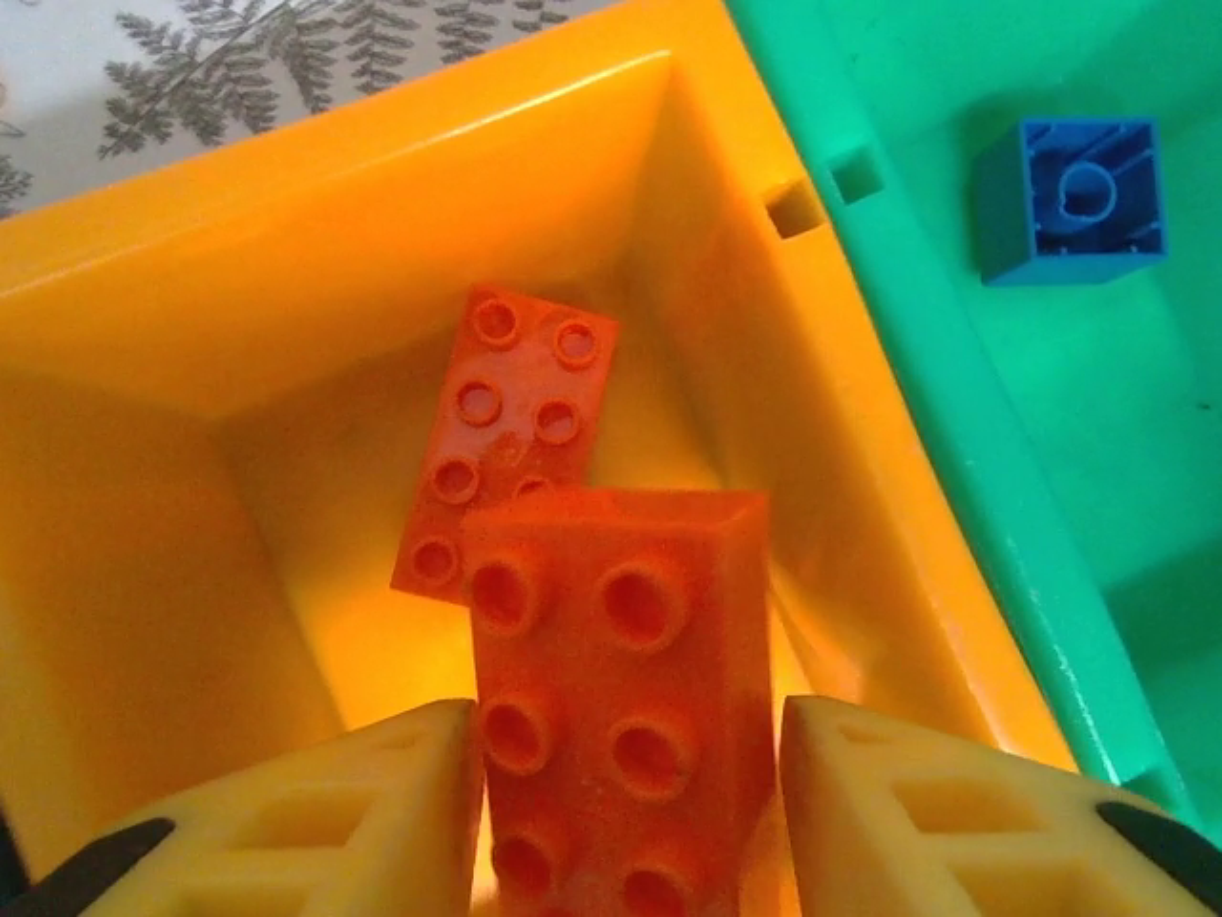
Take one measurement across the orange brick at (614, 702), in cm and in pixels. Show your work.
True size ~ 3.2 cm
Endpoints: (482, 706), (768, 699)
Size in the image = sqrt((768 - 482)**2 + (706 - 699)**2) = 286 px
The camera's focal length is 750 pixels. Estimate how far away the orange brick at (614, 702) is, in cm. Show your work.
Distance from the camera = focal length * true size / size in the image = 750 * 3.2 / 286 = 8.4 cm
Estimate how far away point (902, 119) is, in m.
0.158
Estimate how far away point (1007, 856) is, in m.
0.057
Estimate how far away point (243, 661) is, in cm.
13.0
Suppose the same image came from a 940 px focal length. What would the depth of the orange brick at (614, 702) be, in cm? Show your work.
Distance from the camera = focal length * true size / size in the image = 940 * 3.2 / 286 = 10.5 cm
